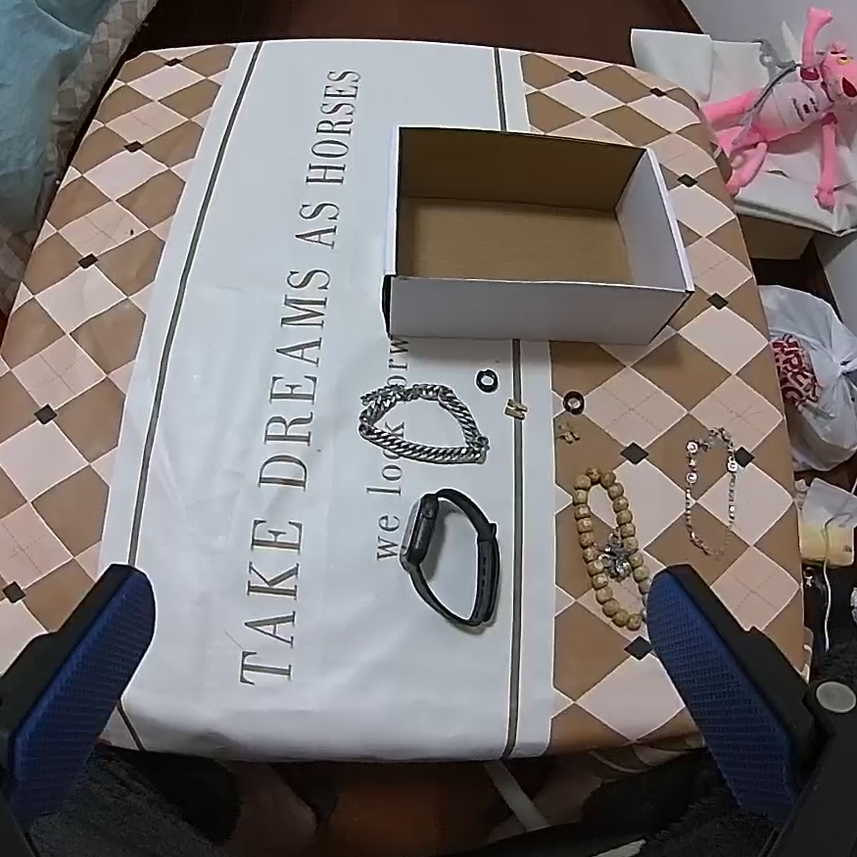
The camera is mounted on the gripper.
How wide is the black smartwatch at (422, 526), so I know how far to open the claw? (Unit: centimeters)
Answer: around 5.5 cm
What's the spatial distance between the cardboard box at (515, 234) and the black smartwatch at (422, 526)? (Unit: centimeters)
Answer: around 21.7 cm
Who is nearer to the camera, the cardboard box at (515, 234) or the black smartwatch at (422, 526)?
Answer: the black smartwatch
